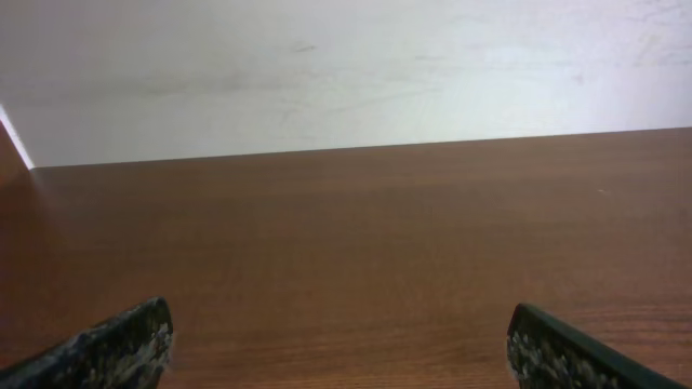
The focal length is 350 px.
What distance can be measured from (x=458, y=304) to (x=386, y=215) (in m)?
0.155

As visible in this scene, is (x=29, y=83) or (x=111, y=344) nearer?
(x=111, y=344)

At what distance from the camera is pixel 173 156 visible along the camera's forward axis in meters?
0.635

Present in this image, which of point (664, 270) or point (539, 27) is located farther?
point (539, 27)

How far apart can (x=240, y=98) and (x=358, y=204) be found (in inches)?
11.22

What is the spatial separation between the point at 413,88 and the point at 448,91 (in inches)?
2.30

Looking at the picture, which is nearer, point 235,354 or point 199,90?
point 235,354

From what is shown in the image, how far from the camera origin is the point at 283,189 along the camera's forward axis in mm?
513

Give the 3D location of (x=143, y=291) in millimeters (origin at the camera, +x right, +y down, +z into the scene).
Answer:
(-203, 96, 347)

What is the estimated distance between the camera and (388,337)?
0.286 meters

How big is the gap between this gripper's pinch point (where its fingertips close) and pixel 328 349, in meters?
0.205

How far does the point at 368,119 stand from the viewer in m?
0.606

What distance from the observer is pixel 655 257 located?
0.346 meters

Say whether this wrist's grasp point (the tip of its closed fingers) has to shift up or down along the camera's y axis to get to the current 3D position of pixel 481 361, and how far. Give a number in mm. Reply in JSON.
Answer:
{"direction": "down", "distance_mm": 92}

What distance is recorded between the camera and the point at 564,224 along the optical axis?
40.2 cm

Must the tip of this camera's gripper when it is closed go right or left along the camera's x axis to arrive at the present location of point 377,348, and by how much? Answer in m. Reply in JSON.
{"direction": "right", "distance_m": 0.026}

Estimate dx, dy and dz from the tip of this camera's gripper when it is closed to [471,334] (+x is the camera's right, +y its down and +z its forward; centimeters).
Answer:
(10.3, 7.9, 18.9)

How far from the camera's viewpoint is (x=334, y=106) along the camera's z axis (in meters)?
0.594

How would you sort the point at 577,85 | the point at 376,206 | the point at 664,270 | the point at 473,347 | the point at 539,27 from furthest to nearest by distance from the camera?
the point at 577,85 → the point at 539,27 → the point at 376,206 → the point at 664,270 → the point at 473,347

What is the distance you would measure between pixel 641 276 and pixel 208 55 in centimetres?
61.8

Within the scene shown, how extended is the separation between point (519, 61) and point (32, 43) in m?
0.761

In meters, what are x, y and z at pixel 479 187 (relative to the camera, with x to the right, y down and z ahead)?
(0.184, -0.011, 0.486)

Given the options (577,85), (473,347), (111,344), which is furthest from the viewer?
(577,85)

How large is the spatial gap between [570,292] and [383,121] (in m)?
0.390

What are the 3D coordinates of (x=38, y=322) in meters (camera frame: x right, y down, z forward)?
(-0.284, 0.117, 0.320)

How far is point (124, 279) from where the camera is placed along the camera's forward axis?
1.197 ft

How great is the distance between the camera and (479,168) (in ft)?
1.753
